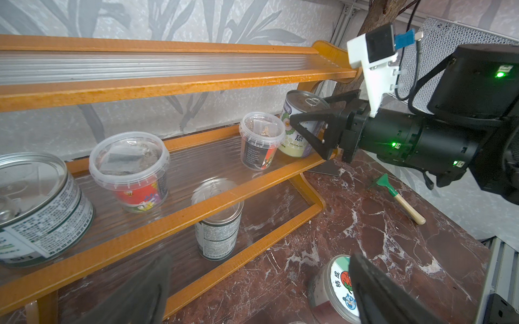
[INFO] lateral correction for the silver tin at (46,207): Left by 172 millimeters.
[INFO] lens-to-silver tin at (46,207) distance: 147 millimeters.
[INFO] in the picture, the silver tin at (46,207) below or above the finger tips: Above.
